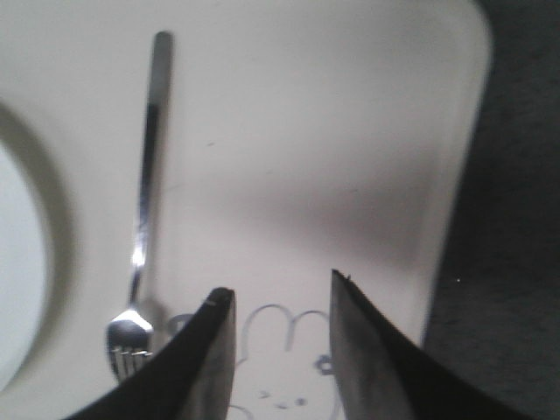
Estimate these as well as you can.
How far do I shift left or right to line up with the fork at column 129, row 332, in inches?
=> left by 3.1
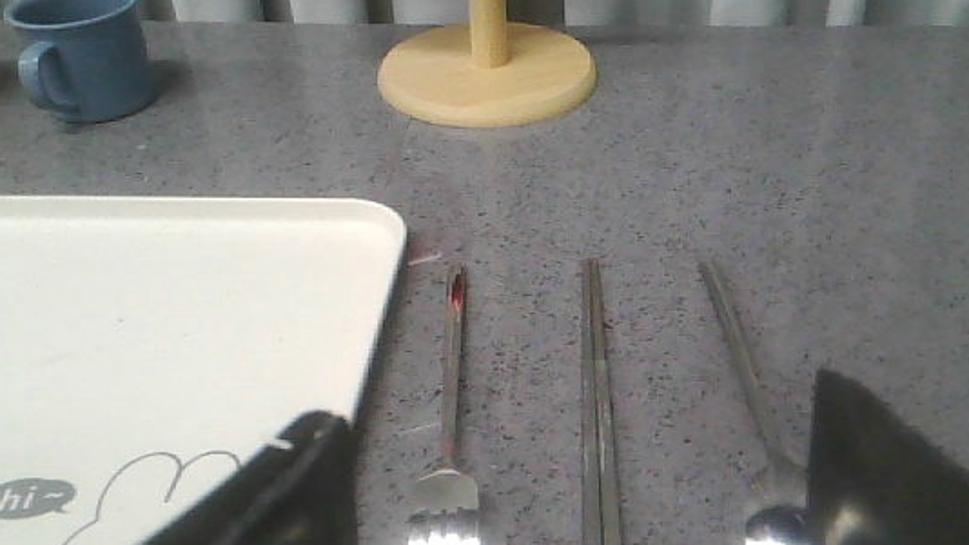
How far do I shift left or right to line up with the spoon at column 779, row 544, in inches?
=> right by 2.7
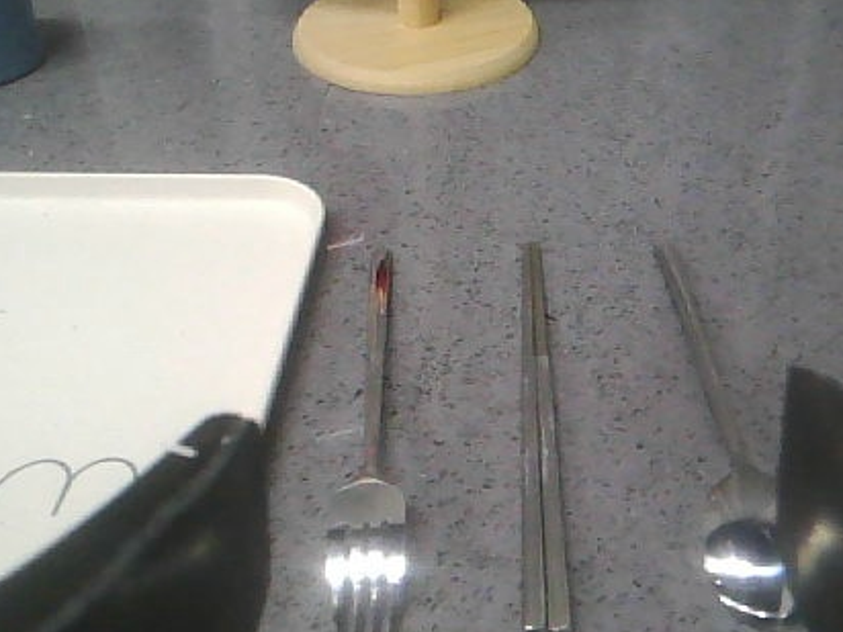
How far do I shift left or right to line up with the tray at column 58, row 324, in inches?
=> left by 7.2
